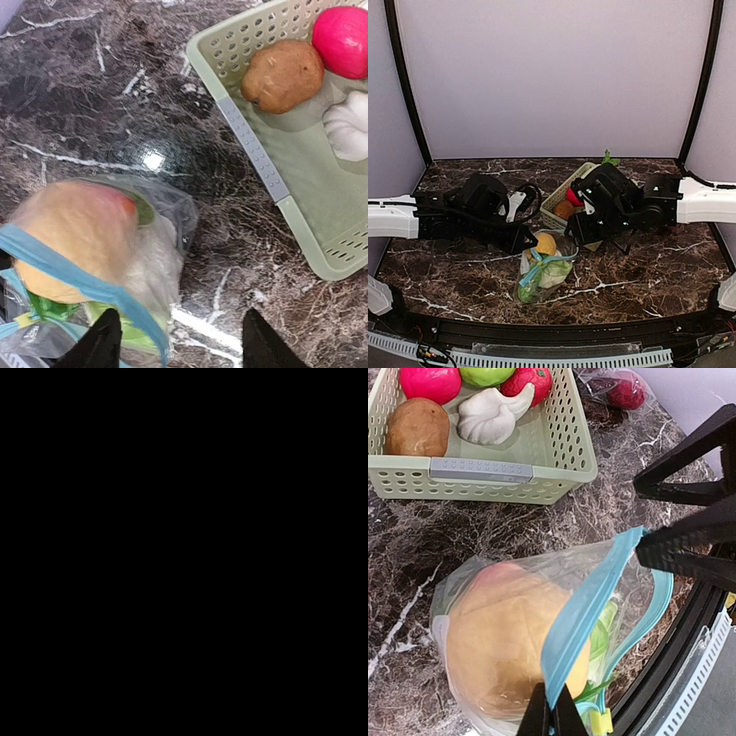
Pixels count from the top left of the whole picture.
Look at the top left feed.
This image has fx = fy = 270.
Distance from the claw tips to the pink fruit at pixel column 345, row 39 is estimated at 9.8 inches.
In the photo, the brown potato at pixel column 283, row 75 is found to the right of the gripper.
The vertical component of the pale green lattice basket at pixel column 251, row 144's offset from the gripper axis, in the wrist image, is 1.6 inches up.
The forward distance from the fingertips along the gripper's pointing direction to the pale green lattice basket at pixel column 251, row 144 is 4.0 inches.
